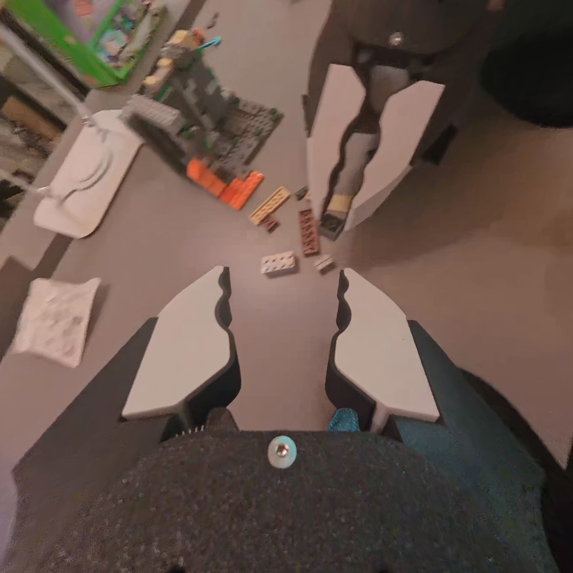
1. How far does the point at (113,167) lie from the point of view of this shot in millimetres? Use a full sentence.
The camera is separated from the point at (113,167) by 367 mm.
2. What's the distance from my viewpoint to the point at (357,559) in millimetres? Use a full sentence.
The range from the camera to the point at (357,559) is 37 mm.
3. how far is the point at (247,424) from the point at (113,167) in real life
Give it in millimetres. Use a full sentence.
The 3D distance between the point at (113,167) and the point at (247,424) comes to 411 mm.
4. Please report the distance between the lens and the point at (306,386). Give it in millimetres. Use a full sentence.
The z-distance from the camera to the point at (306,386) is 201 mm.
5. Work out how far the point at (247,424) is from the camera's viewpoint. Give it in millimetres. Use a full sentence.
The range from the camera to the point at (247,424) is 208 mm.
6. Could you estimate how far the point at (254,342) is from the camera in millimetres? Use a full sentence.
The point at (254,342) lies at roughly 226 mm from the camera.
